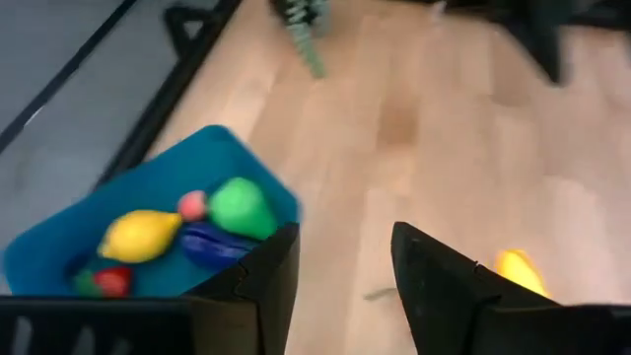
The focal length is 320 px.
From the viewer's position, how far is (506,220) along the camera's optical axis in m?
0.313

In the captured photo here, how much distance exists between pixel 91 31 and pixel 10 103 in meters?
0.581

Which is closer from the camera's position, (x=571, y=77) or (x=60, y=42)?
(x=571, y=77)

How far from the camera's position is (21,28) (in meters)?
1.754

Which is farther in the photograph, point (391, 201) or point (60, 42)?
point (60, 42)

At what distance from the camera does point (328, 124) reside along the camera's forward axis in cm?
37.1

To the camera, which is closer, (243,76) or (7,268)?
(7,268)

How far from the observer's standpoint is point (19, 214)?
118.4 centimetres

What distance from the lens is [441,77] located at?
41.8cm

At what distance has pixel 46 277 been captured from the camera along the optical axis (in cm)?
24.0

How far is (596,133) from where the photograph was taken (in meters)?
0.374

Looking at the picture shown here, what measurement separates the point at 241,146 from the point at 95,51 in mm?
1903

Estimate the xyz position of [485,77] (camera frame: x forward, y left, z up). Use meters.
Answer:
(0.420, -0.221, 0.137)

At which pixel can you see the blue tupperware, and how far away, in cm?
(148, 191), 27.9 cm

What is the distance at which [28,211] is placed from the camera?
1.189 metres

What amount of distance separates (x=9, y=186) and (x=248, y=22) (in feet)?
4.519

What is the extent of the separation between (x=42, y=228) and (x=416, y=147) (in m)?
0.344

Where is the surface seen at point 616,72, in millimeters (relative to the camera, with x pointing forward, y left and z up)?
(432, -407, 148)
